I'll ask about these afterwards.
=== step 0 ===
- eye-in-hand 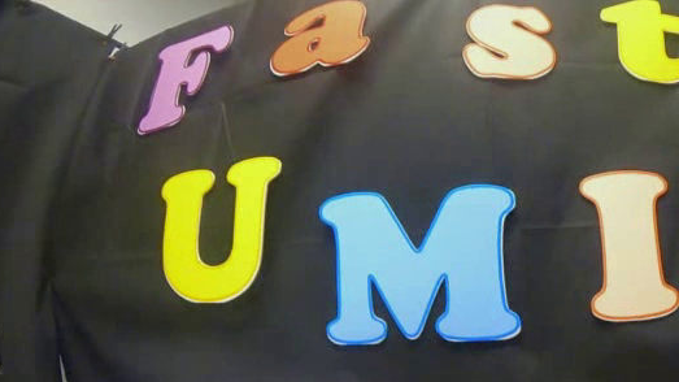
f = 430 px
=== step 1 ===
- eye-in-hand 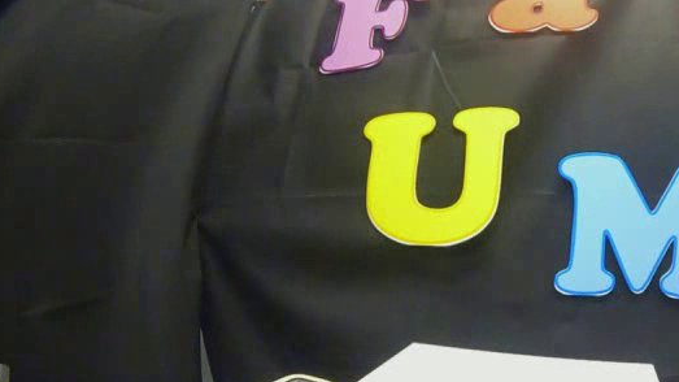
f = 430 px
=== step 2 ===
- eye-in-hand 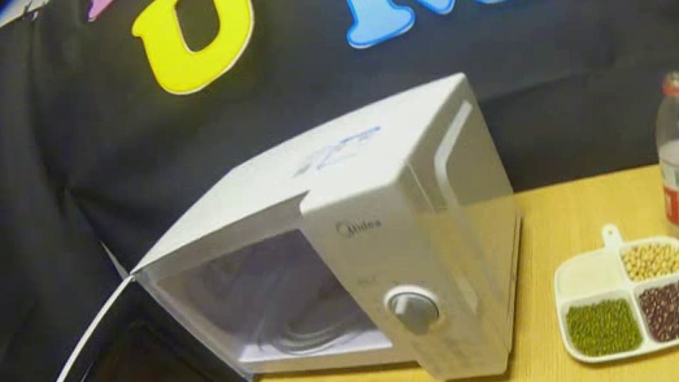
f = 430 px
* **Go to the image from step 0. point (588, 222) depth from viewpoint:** 590 millimeters
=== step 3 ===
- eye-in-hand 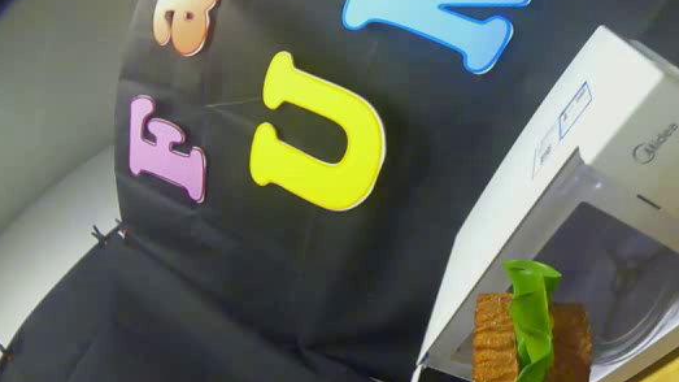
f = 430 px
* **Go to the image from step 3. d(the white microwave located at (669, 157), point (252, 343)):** 1135 millimeters
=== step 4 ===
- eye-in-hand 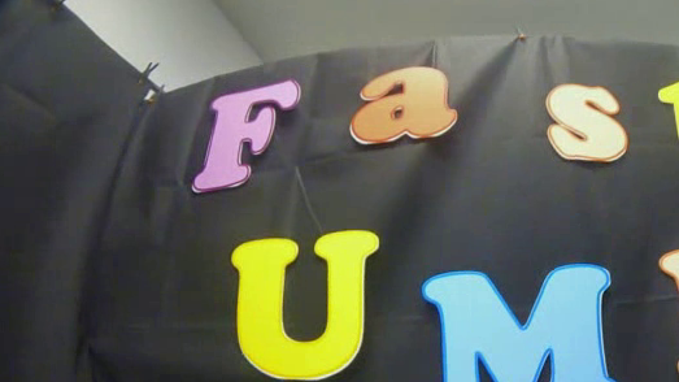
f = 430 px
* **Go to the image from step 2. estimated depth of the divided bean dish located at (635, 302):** 291 millimeters
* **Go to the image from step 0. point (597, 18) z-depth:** 701 millimeters
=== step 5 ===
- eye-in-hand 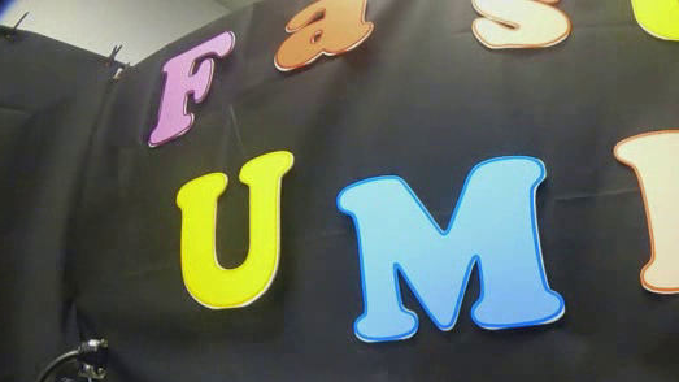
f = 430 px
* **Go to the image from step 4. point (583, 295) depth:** 609 millimeters
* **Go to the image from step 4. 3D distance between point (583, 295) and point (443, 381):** 308 millimeters
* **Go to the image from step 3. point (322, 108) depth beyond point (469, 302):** 410 millimeters
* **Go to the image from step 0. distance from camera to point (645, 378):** 470 millimeters
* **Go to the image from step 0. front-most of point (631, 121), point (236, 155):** Point (631, 121)
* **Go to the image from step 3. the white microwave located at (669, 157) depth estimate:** 184 millimeters
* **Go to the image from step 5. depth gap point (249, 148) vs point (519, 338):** 315 millimeters
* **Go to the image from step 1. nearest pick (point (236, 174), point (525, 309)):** Point (525, 309)
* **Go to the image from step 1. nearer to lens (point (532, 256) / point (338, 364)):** Point (532, 256)
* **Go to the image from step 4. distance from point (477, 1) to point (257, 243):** 1766 millimeters
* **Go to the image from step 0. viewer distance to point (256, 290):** 765 millimeters
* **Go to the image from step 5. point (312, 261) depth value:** 707 millimeters
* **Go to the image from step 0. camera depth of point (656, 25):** 652 millimeters
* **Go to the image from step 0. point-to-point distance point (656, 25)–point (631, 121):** 311 millimeters
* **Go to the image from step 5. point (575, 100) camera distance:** 587 millimeters
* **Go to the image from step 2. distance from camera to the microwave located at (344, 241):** 289 millimeters
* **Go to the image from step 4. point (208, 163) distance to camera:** 1004 millimeters
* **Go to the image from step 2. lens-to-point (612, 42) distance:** 467 millimeters
